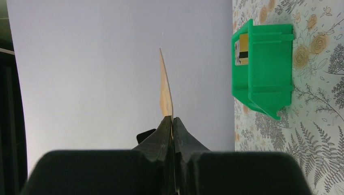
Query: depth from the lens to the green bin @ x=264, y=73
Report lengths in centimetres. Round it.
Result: 31
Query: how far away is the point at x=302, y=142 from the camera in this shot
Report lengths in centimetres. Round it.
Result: 30
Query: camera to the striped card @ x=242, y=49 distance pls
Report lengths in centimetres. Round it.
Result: 36
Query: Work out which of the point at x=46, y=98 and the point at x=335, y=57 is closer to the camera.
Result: point at x=335, y=57
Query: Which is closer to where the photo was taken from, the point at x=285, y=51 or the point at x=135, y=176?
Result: point at x=135, y=176
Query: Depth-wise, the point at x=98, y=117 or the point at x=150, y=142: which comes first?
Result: point at x=150, y=142
